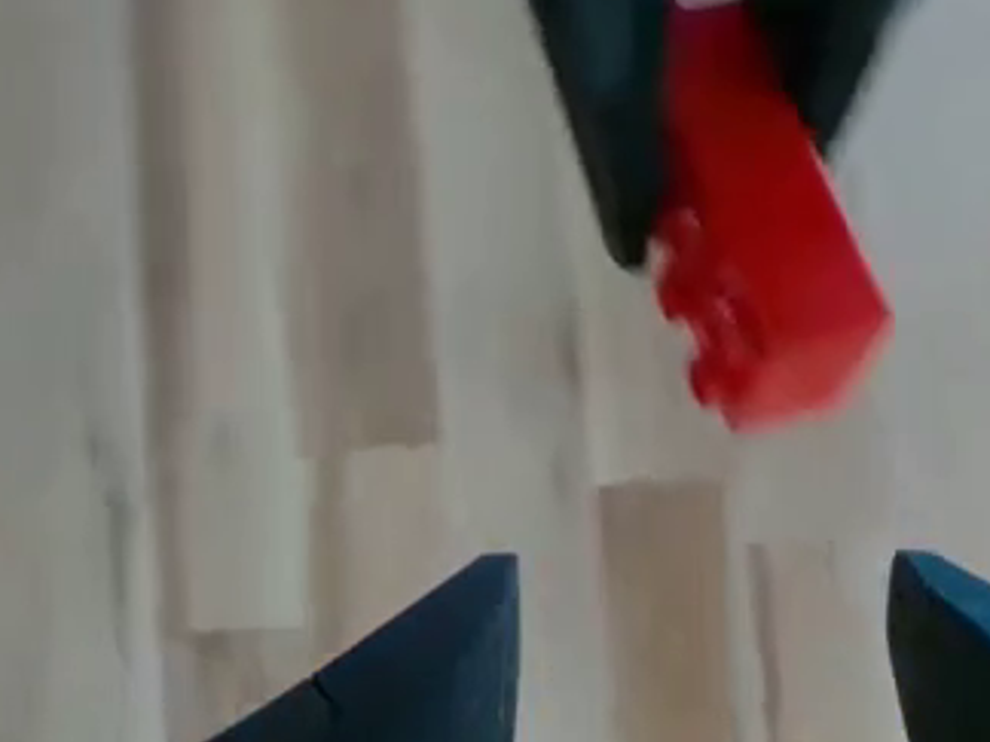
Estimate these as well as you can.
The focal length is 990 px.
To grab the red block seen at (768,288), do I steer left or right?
right
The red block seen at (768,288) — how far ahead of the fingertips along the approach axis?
0.053 metres
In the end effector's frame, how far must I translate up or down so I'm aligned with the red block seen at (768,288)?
0.022 metres up
